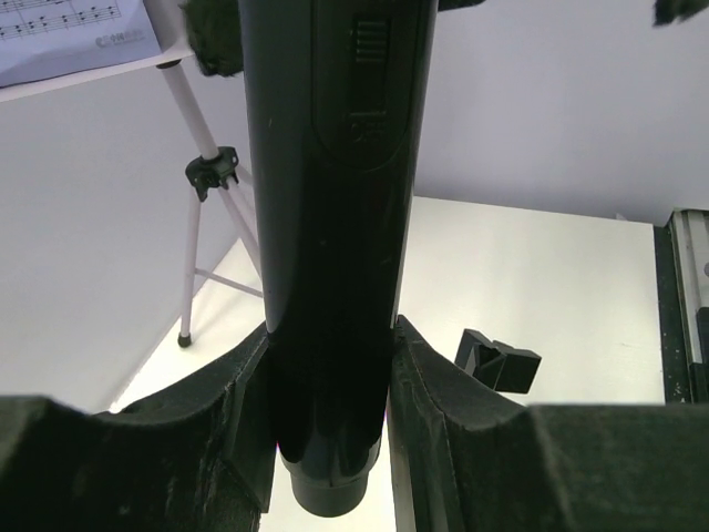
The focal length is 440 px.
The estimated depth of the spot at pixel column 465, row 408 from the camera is 0.071 metres.
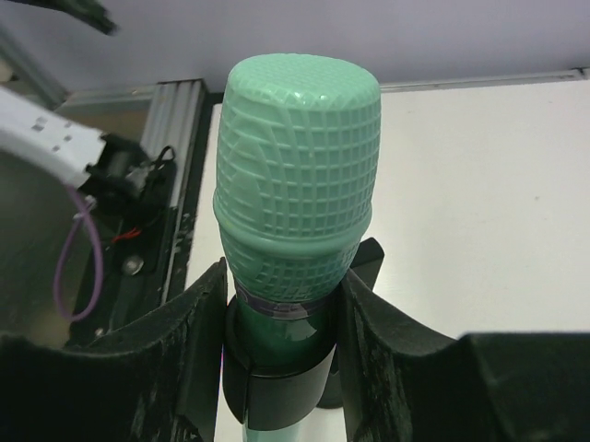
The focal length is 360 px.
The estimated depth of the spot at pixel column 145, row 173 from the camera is 0.485 metres.
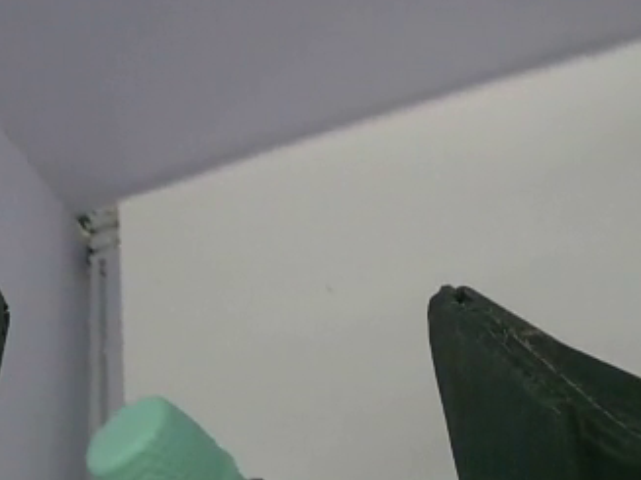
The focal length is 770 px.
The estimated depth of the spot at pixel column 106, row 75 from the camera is 0.784 metres.
